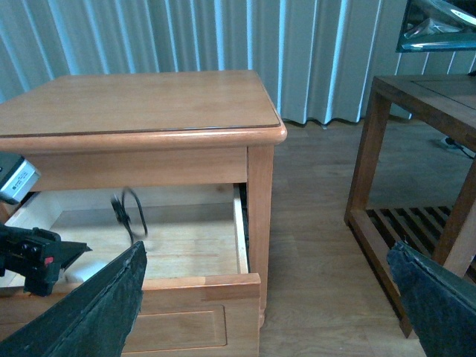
Sideways adjustment for the drawer seen at (x=201, y=306)? Roughly is fine. -> 47 mm left
What distance along the pointing axis separates the jaws from the drawer seen at (x=201, y=306)? Roughly is fine. -> 124 mm
need the TCP aimed at the drawer seen at (x=201, y=306), camera frame up or down? -> down
